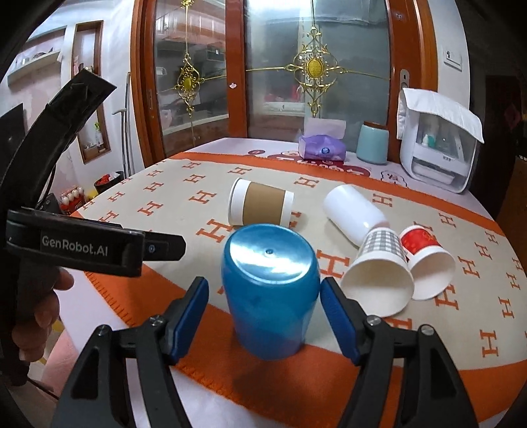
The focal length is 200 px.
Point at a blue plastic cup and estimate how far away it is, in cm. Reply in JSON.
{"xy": [270, 292], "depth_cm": 9.8}
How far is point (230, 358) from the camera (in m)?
0.147
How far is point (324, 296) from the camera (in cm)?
11.1
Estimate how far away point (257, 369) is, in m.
0.139
